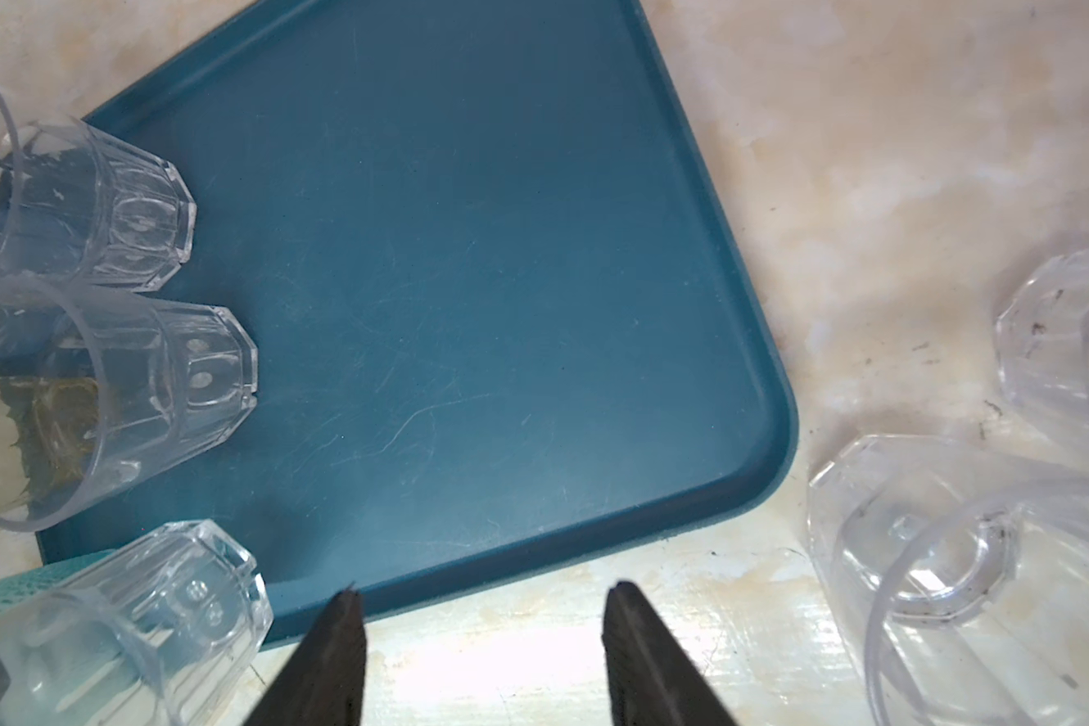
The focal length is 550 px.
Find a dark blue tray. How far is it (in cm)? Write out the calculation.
Pixel: (464, 245)
Opposite edges: (238, 14), (464, 591)
Apparent span = √((464 - 238)² + (591 - 14)²) = 620 px
Physical span ≈ 28.2 cm
Distance = focal length × physical span / apparent span = 550 × 28.2 / 620 = 25.0 cm
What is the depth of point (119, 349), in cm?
20.8
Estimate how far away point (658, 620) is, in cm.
8.3
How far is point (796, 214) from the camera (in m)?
0.214
